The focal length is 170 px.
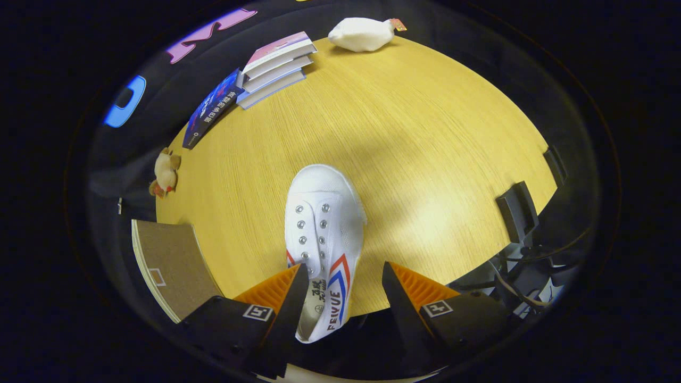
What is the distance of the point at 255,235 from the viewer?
24.1cm

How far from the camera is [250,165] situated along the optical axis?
0.257 m

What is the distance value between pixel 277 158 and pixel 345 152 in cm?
10.6

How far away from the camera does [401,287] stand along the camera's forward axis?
3.71 inches

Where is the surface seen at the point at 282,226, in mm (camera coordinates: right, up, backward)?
(-88, -44, -229)

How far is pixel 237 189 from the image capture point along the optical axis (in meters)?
0.261

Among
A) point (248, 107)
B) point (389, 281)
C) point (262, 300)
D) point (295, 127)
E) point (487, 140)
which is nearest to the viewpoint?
point (262, 300)

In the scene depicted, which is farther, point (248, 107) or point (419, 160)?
point (248, 107)

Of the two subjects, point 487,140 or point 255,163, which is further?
point 255,163

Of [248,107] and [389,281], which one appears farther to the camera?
[248,107]

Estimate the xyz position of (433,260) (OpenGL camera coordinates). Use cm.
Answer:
(10.4, -8.3, -17.4)

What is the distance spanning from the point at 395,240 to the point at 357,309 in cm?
13.2

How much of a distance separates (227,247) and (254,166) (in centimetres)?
17.6

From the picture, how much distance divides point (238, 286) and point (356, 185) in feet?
0.981

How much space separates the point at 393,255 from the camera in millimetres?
188

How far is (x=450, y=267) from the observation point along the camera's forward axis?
0.166 m

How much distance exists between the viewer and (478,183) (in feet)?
0.549

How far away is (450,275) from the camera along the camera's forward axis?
165 millimetres

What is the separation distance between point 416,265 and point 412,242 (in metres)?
0.034

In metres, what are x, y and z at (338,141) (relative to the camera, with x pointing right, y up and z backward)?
(-0.010, 0.087, -0.222)

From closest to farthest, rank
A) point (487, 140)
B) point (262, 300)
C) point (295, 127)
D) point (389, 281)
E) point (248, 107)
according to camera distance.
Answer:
point (262, 300), point (389, 281), point (487, 140), point (295, 127), point (248, 107)

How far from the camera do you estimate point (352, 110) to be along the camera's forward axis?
22.6 cm

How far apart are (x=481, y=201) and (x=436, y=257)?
9.4 cm
